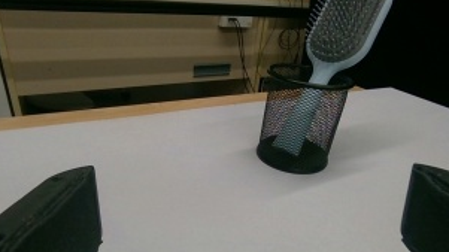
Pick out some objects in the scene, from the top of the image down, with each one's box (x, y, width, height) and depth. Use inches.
white power outlet: [218, 16, 34, 12], 59.6 in
black mesh pen holder: [257, 64, 97, 110], 12.7 in

